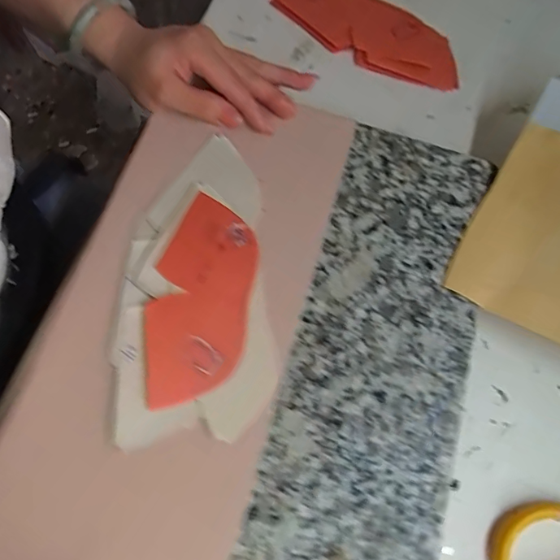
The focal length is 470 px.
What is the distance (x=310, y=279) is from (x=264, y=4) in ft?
0.946

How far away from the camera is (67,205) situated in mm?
460

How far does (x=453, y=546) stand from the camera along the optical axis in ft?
1.038

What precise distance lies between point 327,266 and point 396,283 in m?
0.052

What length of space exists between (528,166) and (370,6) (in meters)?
0.226

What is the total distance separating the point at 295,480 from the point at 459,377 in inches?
5.20

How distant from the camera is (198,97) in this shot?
36.1cm

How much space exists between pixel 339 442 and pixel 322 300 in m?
0.096

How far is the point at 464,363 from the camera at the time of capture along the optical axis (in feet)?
1.092

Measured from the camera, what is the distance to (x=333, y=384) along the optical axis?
1.046ft

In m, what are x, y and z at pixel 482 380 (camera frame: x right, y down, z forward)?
(0.149, 0.074, 0.354)

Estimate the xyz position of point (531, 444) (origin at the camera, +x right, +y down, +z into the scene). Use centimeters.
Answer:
(18.1, 11.8, 34.7)

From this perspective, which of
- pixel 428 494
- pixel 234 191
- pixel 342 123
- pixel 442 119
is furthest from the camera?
pixel 442 119

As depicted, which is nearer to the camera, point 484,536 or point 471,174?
point 484,536

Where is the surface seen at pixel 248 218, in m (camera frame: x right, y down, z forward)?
(-0.024, -0.046, 0.349)

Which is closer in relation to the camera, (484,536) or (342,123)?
(484,536)

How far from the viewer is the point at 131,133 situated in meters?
1.198

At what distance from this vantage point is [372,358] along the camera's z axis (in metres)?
0.327

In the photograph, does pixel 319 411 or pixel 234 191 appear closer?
pixel 319 411

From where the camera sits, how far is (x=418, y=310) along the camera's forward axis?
0.341 m

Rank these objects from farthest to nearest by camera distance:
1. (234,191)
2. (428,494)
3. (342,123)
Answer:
1. (342,123)
2. (234,191)
3. (428,494)

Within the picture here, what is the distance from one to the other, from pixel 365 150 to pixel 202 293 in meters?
0.177

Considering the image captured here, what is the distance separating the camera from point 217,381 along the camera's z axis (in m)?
0.308
